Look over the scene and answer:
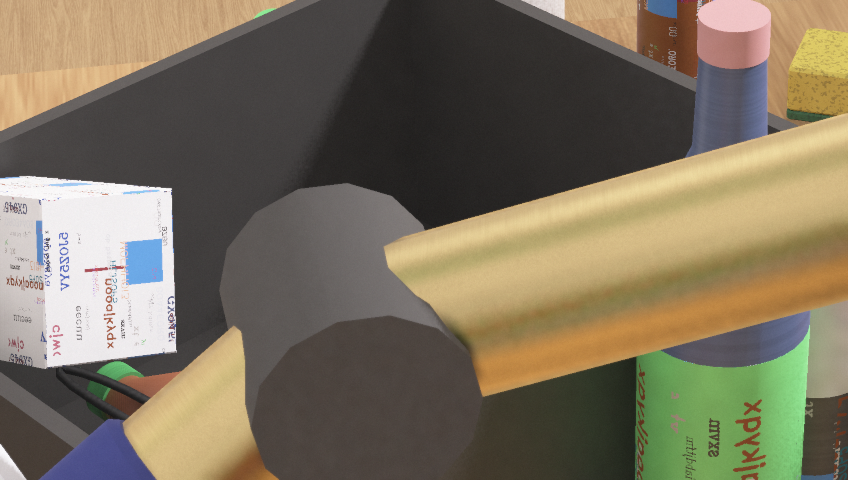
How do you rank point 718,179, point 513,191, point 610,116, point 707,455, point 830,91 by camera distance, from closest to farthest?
1. point 718,179
2. point 707,455
3. point 610,116
4. point 513,191
5. point 830,91

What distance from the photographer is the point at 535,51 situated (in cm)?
134.6

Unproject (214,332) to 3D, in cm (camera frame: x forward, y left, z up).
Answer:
(139.7, 11.4, -5.0)

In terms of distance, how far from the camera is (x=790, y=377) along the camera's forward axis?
1.12 meters

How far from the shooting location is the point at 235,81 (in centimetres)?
134.0

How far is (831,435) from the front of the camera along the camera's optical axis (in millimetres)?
1199

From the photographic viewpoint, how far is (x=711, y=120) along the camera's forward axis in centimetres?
106.7

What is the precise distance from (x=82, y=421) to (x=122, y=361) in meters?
0.04

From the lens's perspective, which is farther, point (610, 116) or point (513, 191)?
point (513, 191)

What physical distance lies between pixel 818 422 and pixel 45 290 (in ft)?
1.19

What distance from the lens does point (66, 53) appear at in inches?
131.08

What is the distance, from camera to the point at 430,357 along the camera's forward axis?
0.77m

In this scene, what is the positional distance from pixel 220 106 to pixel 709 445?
0.35m

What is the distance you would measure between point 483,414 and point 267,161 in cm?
31.7

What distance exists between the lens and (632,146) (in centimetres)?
131.8

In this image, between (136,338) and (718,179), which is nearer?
(718,179)

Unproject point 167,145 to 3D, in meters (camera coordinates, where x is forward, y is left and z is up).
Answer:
(1.324, 0.133, 0.049)

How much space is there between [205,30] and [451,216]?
195.0cm

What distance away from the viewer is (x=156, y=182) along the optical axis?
1329mm

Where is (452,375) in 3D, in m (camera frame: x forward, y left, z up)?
(0.776, -0.009, -0.041)

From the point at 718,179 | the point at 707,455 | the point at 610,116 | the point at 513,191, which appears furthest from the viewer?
the point at 513,191

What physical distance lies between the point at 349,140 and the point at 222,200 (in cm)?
9.1

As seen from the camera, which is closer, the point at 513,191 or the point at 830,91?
the point at 513,191
